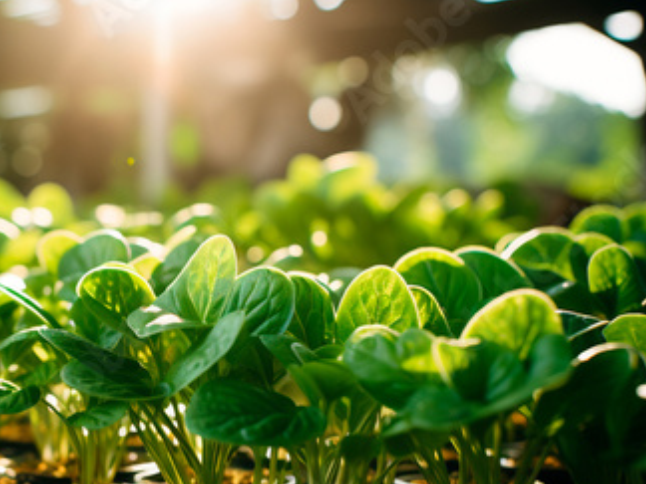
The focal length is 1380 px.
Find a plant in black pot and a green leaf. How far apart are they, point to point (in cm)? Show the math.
Plant in black pot: at (162, 389), depth ≈ 69.8 cm
Green leaf: at (250, 415), depth ≈ 66.5 cm
Difference in the image plane ≈ 4.4 cm
Depth difference = 69.8 − 66.5 = 3.3 cm
Total distance = √(difference in the image plane² + depth difference²) = √(4.4² + 3.3²) = 5.5 cm
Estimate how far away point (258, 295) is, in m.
0.713
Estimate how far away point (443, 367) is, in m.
0.622
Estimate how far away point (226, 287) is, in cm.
70.8
